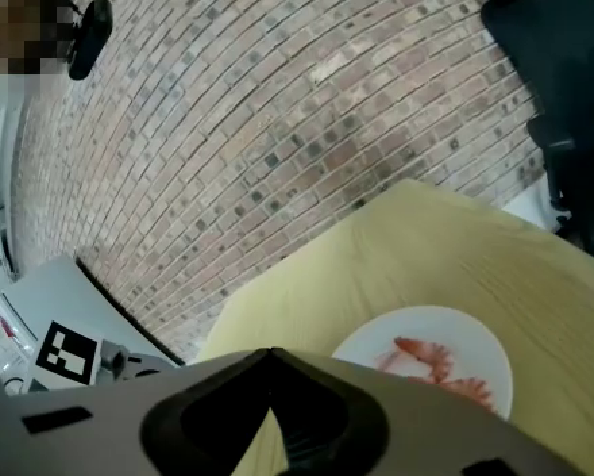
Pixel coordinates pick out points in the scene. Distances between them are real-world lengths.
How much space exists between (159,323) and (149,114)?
117.6 cm

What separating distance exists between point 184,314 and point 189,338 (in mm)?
222

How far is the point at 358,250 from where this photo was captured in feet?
1.151

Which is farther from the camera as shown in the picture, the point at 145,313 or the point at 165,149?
the point at 145,313

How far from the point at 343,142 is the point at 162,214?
75.4cm

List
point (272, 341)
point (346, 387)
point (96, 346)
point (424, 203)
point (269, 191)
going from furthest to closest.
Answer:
point (269, 191), point (424, 203), point (272, 341), point (96, 346), point (346, 387)

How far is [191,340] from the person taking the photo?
1.076m

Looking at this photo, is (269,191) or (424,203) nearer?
(424,203)

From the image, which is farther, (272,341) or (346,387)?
(272,341)

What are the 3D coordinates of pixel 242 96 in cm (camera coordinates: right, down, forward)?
(-16.3, -45.6, 56.5)

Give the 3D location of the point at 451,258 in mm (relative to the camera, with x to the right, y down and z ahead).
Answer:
(171, 21, 200)

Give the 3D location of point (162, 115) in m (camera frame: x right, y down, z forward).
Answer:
(-0.478, -0.460, 0.587)

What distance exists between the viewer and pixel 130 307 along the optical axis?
1025 mm

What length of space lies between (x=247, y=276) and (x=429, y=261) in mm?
735

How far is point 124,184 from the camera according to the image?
0.699 meters

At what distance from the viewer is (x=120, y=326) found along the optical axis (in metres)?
0.932

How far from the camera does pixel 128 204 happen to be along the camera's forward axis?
73.9 cm

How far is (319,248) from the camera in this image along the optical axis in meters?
0.479

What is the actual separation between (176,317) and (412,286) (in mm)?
1213

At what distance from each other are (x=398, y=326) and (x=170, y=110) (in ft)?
2.849

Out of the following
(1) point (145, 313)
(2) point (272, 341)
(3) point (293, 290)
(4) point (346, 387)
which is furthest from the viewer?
(1) point (145, 313)

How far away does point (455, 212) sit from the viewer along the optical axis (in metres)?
0.251

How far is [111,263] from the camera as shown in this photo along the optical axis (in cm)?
89.0
